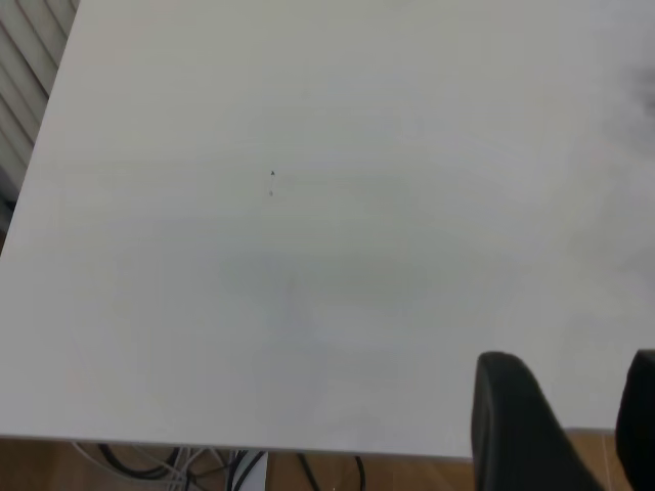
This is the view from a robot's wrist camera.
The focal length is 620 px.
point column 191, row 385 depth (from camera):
18.4 inches
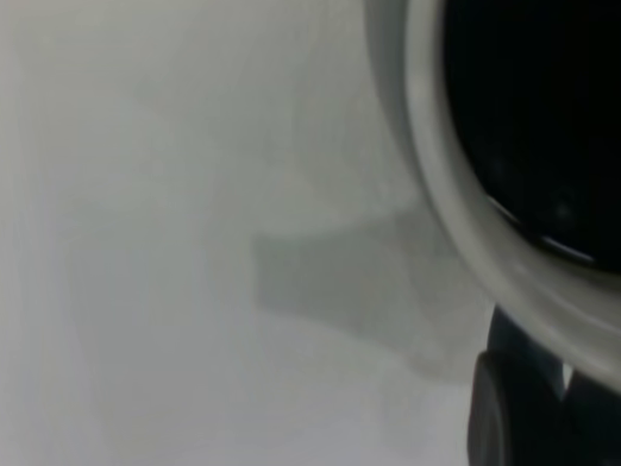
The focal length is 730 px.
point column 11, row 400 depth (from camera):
10.0 inches
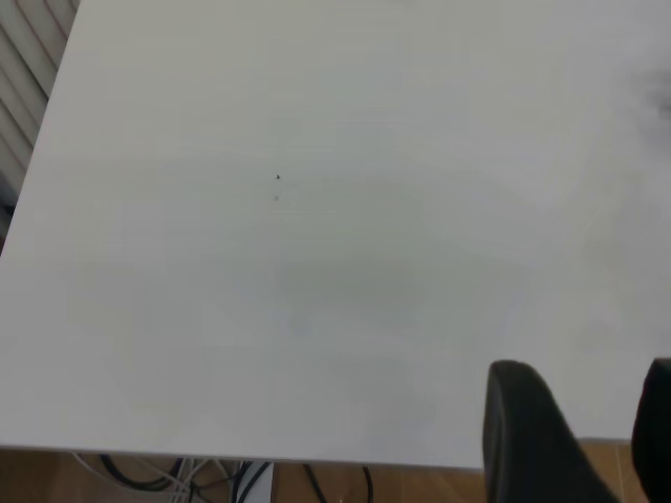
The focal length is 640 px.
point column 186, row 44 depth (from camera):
24.5 inches
